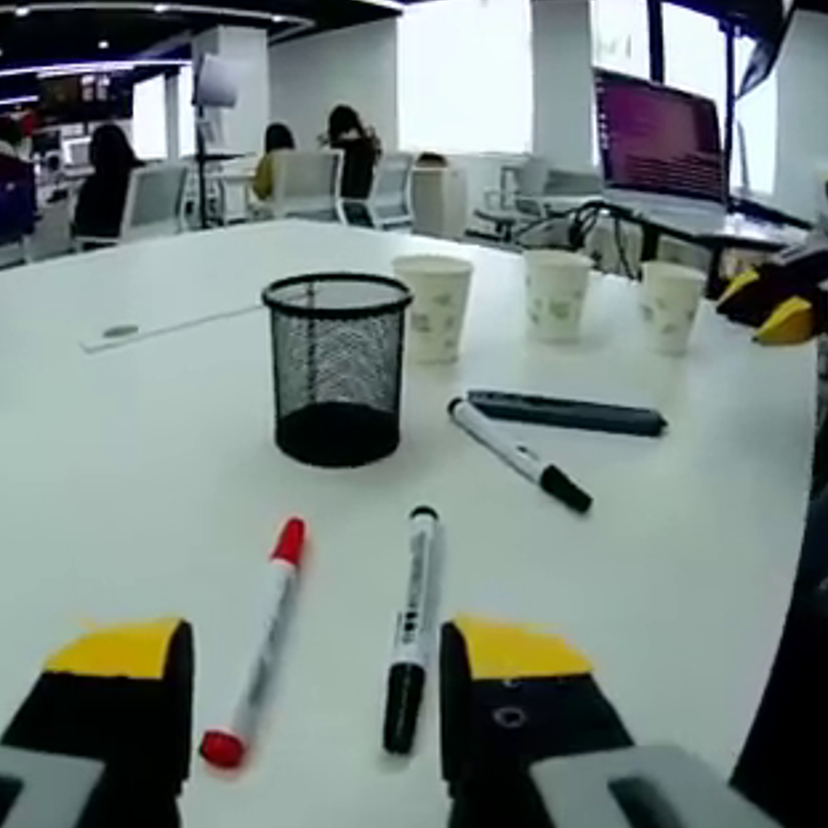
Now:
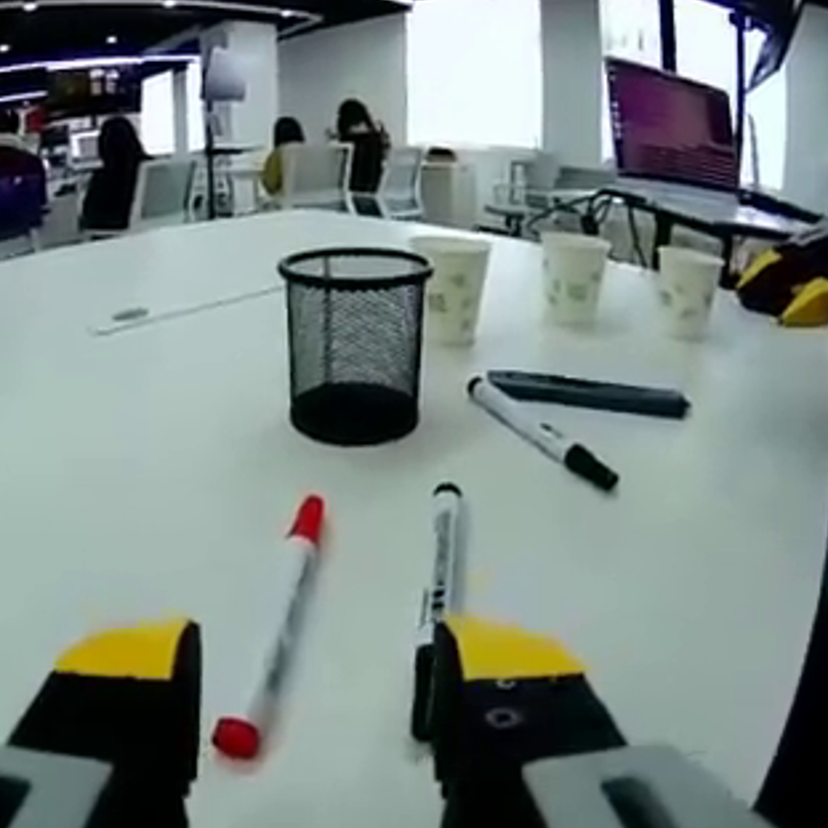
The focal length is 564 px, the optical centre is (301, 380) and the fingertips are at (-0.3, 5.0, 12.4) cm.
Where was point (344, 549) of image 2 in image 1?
[325, 569]
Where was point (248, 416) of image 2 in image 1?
[235, 434]
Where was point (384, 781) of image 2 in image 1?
[361, 791]
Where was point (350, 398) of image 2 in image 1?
[333, 418]
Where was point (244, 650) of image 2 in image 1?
[228, 666]
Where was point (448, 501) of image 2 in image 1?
[424, 524]
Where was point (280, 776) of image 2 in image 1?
[264, 785]
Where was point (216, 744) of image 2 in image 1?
[203, 753]
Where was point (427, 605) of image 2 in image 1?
[400, 626]
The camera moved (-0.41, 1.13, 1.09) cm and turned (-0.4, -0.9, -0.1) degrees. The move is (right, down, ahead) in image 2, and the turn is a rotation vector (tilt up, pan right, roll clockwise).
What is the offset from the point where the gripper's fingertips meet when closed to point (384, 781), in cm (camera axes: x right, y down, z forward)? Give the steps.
Same point in image 1: (361, 791)
Lens distortion: too large to triangulate
Estimated depth ≈ 13.7 cm
Right of the camera ≈ 2.5 cm
Down from the camera ≈ 12.1 cm
From the fingertips = (right, down, depth) − fingertips = (2.5, 12.1, 13.7) − (-0.3, 5.0, 12.4) = (2.8, 7.1, 1.3) cm
Would closing now pinch that exact spot? no
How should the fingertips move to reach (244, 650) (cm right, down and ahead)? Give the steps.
Same point in image 1: (228, 666)
Lens distortion: too large to triangulate
Estimated depth ≈ 18.2 cm
Right of the camera ≈ -2.0 cm
Down from the camera ≈ 9.5 cm
From the fingertips = (right, down, depth) − fingertips = (-2.0, 9.5, 18.2) − (-0.3, 5.0, 12.4) = (-1.7, 4.5, 5.8) cm
Would closing now pinch that exact spot? no
